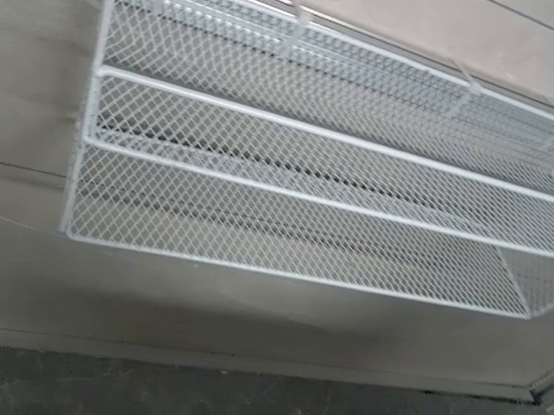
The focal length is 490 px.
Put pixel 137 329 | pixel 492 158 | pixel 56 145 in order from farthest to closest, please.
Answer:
pixel 137 329 → pixel 492 158 → pixel 56 145

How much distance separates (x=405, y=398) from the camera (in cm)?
74.5

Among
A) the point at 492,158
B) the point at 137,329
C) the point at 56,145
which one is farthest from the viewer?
the point at 137,329

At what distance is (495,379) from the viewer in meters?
0.862

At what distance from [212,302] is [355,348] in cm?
23.6

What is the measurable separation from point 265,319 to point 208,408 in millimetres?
125

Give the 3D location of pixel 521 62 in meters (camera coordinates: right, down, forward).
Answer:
(0.202, -0.115, 0.442)

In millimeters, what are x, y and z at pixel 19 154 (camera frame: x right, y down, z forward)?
(-232, -44, 409)

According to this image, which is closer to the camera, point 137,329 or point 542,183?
point 542,183

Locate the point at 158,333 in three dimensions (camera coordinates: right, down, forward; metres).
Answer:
(-0.154, 0.150, 0.605)

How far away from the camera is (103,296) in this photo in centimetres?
55.4

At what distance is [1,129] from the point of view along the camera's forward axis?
0.389 metres

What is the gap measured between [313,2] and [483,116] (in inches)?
7.10

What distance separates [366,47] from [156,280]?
1.102 ft

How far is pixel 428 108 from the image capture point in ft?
1.401

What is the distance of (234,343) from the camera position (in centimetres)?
64.8

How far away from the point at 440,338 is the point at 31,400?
55.2 cm

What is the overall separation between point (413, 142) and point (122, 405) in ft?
1.326

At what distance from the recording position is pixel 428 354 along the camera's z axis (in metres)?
0.766

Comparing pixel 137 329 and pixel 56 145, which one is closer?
pixel 56 145

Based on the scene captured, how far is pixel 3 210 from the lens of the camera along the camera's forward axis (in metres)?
0.448

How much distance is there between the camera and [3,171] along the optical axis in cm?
41.8

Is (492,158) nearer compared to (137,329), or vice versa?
(492,158)
